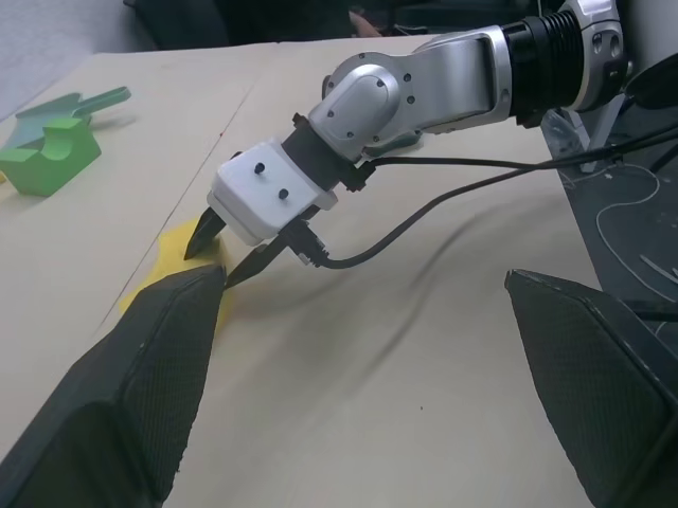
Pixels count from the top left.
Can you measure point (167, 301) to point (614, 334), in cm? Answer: ~7.5 centimeters
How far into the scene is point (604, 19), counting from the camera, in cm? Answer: ~22.8 centimeters
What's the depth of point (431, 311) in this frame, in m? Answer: ~0.324 meters
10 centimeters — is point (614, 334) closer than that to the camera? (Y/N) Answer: Y
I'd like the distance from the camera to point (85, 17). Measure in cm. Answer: ~81.9 centimeters
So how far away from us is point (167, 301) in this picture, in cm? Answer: ~7.3 centimeters
